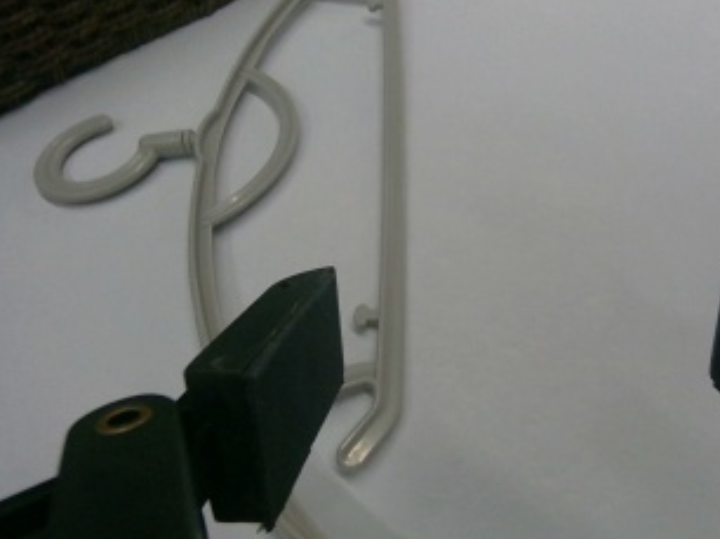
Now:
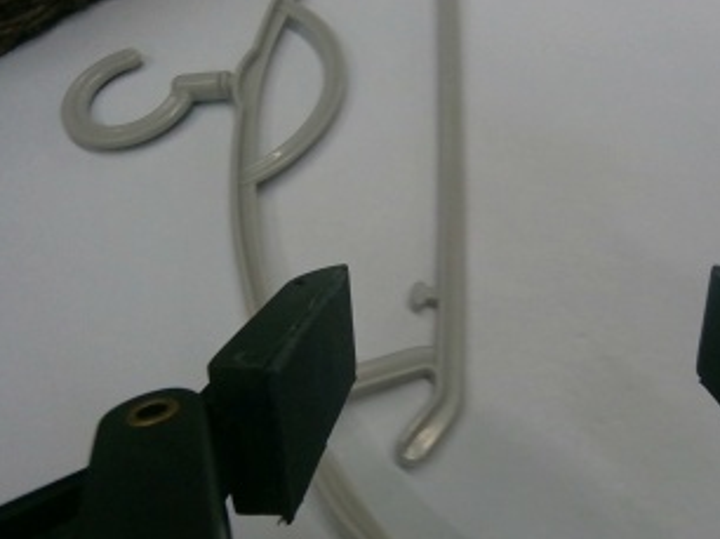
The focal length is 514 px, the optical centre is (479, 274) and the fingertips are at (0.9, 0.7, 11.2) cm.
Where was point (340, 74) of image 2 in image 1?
[293, 129]
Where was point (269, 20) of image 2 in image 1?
[230, 84]
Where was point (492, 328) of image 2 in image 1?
[429, 343]
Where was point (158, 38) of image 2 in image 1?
[128, 106]
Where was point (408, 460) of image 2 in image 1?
[347, 466]
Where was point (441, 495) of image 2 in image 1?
[382, 502]
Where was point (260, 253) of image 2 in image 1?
[214, 289]
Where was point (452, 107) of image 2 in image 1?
[396, 152]
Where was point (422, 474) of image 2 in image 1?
[362, 481]
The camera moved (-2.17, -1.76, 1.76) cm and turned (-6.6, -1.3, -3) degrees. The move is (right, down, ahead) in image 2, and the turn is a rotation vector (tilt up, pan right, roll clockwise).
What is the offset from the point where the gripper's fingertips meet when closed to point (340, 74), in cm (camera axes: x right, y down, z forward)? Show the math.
Same point in image 1: (293, 129)
Lens distortion: small
Corrected for the turn = (293, 129) rotated by (6.6, 1.3, 3) degrees = (308, 54)
Shift in x = 308 - 340 = -32 px
Pixels from centre = 308 - 479 = -171 px
Depth = (focal length · move right - pixels from centre · move ahead) / shift = (514 · (-2.17) - (-171) · 1.76) / (-32) = (-1115.38 - (-300.96)) / (-32) = -814.42 / (-32) = 25.5 cm
Right of the camera ≈ -7.0 cm
Down from the camera ≈ -10.1 cm
From the fingertips = (right, down, depth) - fingertips = (-7.0, -10.1, 25.5) - (0.9, 0.7, 11.2) = (-7.9, -10.8, 14.3) cm
Would closing now pinch that exact spot? no
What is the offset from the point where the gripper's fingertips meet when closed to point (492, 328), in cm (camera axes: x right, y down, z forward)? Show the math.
Same point in image 1: (429, 343)
Lens distortion: small
Corrected for the turn = (429, 343) rotated by (6.6, 1.3, 3) degrees = (439, 281)
Shift in x = 439 - 492 = -53 px
Pixels from centre = 439 - 479 = -40 px
Depth = (focal length · move right - pixels from centre · move ahead) / shift = (514 · (-2.17) - (-40) · 1.76) / (-53) = (-1115.38 - (-70.4)) / (-53) = -1044.98 / (-53) = 19.7 cm
Right of the camera = (x - centre x) · depth / focal length = (492 - 479) · 19.7 / 514 = 0.5 cm
Down from the camera = (y - centre y) · depth / focal length = (328 - 274) · 19.7 / 514 = 2.1 cm
From the fingertips = (right, down, depth) - fingertips = (0.5, 2.1, 19.7) - (0.9, 0.7, 11.2) = (-0.4, 1.4, 8.5) cm
Would closing now pinch that exact spot? no
